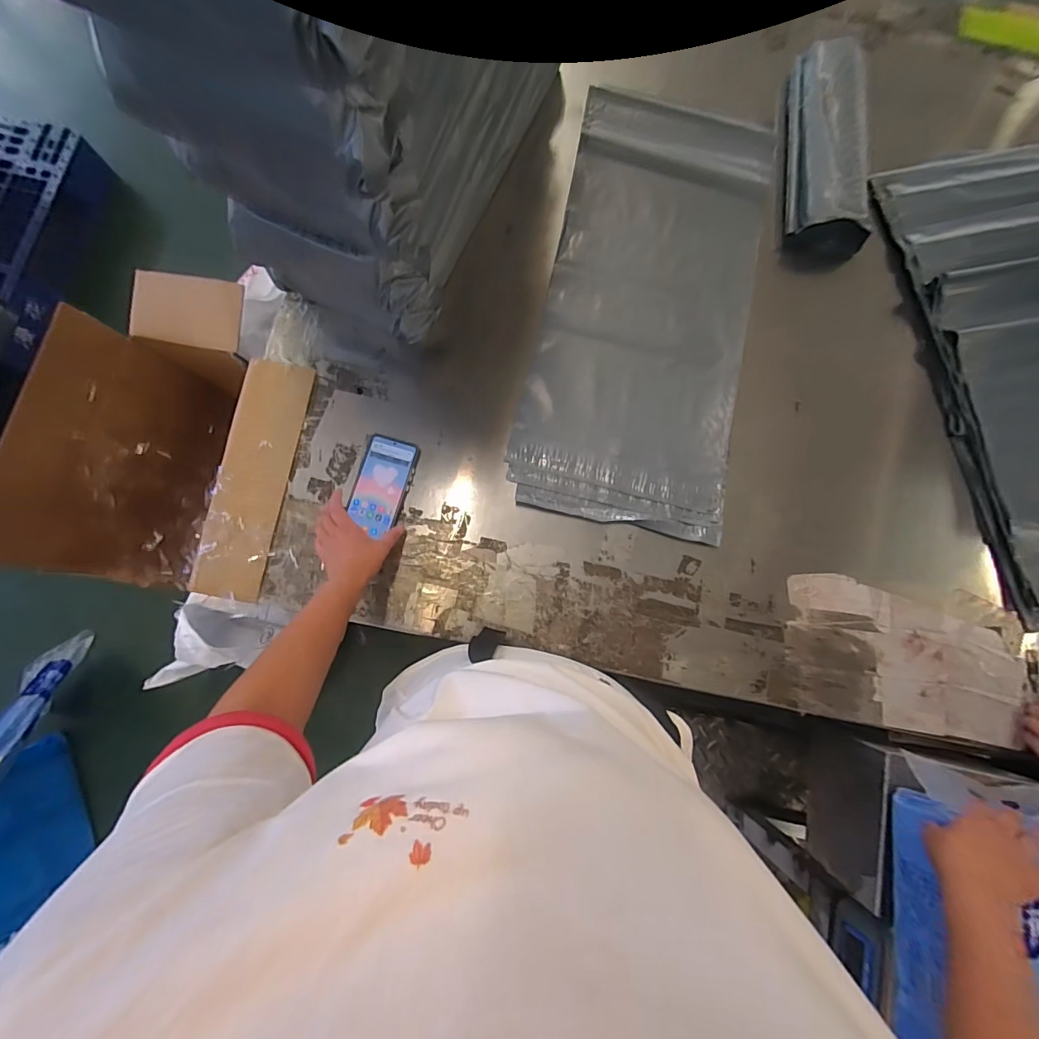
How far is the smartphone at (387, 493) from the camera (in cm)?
72.0
